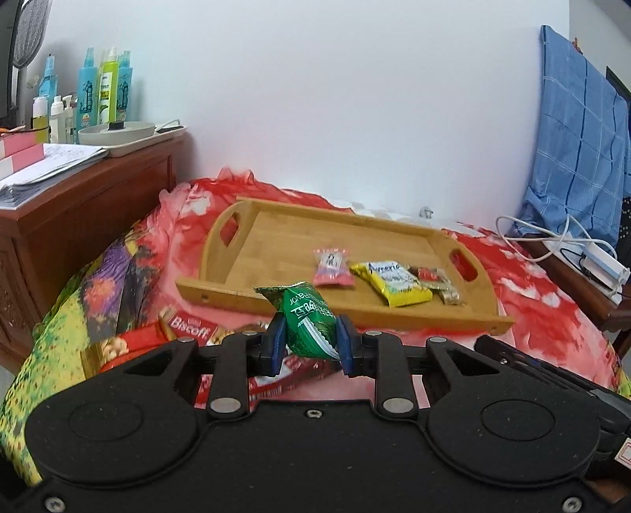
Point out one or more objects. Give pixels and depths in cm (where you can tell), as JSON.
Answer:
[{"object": "blue cloth", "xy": [576, 138]}, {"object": "power strip", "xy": [603, 264]}, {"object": "pink packet", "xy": [332, 268], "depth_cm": 32.8}, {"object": "bamboo tray", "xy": [276, 245], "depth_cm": 40.1}, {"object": "green snack packet", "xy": [308, 316], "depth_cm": 13.8}, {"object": "Biscoff pack", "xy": [193, 330], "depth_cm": 24.6}]

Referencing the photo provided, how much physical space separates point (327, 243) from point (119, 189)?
1.154ft

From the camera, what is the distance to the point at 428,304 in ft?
1.07

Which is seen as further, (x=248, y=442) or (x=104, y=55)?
(x=104, y=55)

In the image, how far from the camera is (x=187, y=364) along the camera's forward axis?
0.259ft

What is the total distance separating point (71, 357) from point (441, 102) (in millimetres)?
841

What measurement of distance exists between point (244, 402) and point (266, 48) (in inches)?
28.55

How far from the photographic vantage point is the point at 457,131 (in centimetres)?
65.8

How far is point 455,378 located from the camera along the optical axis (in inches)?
2.64

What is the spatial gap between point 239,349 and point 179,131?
662 mm

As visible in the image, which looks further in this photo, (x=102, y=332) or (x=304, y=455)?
(x=102, y=332)

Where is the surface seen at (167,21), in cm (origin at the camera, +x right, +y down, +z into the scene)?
(-37.4, -58.4, 51.2)

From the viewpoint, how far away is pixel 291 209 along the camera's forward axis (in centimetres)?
49.3

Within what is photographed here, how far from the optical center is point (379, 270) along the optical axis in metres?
0.34

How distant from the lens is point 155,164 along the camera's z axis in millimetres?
515

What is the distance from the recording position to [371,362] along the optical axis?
9.8cm

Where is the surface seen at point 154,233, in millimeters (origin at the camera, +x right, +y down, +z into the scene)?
(-238, -23, 396)

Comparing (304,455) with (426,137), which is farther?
(426,137)
